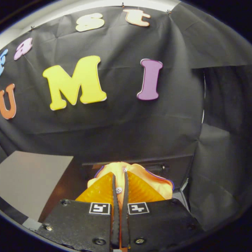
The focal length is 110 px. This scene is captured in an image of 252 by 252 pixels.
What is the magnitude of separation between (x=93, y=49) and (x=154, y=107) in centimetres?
54.5

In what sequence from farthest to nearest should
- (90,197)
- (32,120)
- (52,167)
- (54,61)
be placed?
(32,120)
(54,61)
(52,167)
(90,197)

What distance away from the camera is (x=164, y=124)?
0.692 metres

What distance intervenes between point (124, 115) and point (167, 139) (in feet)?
1.151

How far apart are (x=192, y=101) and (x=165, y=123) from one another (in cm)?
24.0

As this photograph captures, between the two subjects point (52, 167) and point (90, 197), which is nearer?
point (90, 197)

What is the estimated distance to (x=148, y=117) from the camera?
681mm

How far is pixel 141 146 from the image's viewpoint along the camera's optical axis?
2.485 ft

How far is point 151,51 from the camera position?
50.3 cm

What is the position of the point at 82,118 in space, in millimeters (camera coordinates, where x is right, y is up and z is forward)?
(-264, 53, 649)

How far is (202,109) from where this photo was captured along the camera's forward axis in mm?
579

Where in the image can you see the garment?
(136, 176)

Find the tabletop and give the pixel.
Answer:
[29,180]

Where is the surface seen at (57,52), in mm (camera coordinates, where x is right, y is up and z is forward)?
(-415, 527, 447)

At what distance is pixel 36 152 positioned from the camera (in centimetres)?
71.8

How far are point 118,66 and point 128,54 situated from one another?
0.361 feet

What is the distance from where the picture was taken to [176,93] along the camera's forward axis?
0.602 m

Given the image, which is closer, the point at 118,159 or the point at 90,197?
the point at 90,197

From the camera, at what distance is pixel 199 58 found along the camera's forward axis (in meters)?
0.396
